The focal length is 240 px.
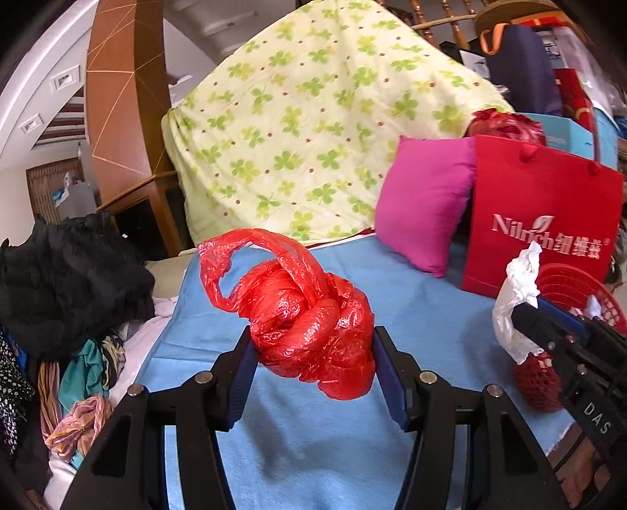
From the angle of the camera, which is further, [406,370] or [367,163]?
[367,163]

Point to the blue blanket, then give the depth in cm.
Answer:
(313, 450), 25.0 cm

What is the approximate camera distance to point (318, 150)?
1014mm

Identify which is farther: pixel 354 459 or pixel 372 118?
pixel 372 118

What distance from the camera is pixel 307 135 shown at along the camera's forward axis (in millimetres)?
991

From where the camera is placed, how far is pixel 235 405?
0.070 m

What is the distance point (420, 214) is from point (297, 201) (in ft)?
2.030

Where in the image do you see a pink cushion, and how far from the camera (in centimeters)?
[423, 200], 53.3 centimeters

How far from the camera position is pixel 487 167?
292 mm

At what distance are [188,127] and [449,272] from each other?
1.278 metres

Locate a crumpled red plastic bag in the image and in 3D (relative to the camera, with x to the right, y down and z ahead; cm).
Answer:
[309,329], at (-0.1, 2.6, 9.5)

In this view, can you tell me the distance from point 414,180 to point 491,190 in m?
0.286

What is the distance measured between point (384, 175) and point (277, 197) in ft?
1.565

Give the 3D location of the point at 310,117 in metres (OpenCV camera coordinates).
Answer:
(0.001, -0.698, 0.957)

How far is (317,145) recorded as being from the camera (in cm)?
100.8

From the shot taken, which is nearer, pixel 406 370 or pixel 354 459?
pixel 406 370

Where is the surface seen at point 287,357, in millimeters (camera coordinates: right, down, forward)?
(-9, 37, 91)

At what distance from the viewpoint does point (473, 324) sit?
1.240 ft

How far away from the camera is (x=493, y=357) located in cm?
30.0

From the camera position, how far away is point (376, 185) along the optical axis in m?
0.982
